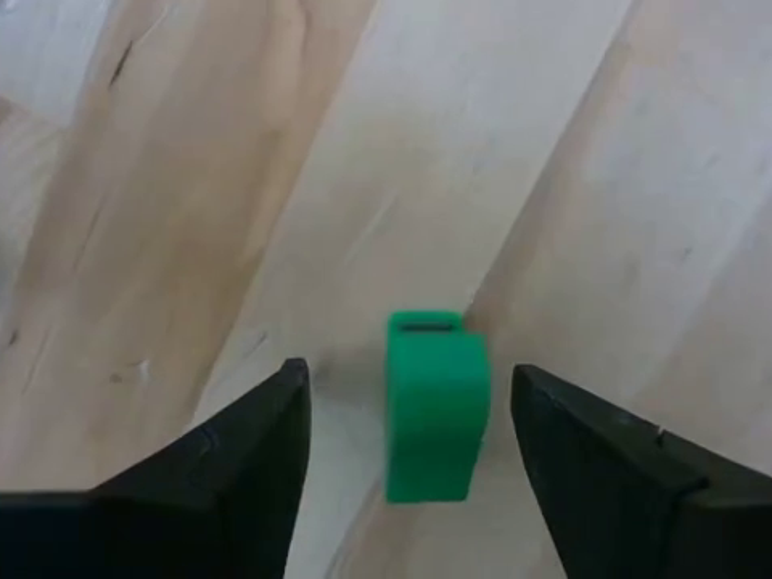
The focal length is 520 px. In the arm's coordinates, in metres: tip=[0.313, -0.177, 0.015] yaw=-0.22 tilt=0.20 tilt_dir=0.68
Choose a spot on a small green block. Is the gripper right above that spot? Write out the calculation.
Small green block: at (435, 401)
Where the gripper would land: (414, 385)
Error right in the image ~ 0.002 m
Error up in the image ~ 0.001 m
Image right, in the arm's axes = (cos(yaw), sin(yaw)) = (cos(-0.22), sin(-0.22)) = (0.976, -0.218)
Image up, in the arm's axes = (-sin(yaw), cos(yaw)) = (0.218, 0.976)
Move = error right * image right + error up * image up = 0.002 * (0.976, -0.218) + 0.001 * (0.218, 0.976) = (0.002, 0.001) m
Target = tip + move = (0.313, -0.177) + (0.002, 0.001) = (0.315, -0.176) m
Length of the move = sqrt(0.002**2 + 0.001**2) = 0.002 m
Lined up (within 0.02 m)? 0.002 < 0.02, so yes
